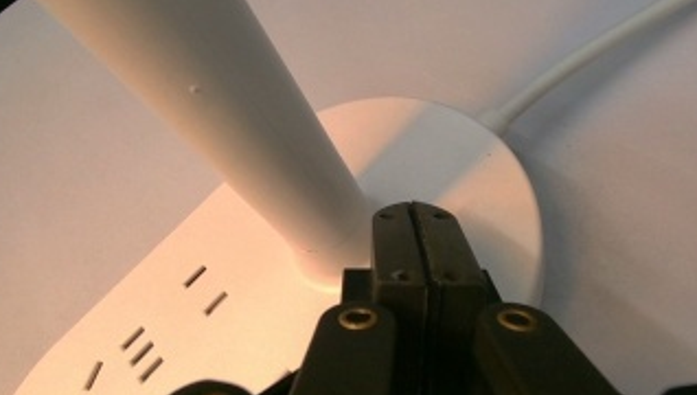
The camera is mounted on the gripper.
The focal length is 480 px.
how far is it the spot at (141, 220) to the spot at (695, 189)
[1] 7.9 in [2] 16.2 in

[1] 7.9 in

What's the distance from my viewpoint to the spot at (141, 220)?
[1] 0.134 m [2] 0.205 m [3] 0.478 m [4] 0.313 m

[2] 0.205 m

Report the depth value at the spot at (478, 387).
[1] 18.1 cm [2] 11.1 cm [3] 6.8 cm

[3] 6.8 cm

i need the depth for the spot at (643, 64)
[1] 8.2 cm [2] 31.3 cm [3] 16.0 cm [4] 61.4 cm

[3] 16.0 cm

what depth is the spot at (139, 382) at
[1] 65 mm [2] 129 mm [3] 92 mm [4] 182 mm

[2] 129 mm

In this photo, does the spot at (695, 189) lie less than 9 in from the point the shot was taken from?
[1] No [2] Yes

[2] Yes

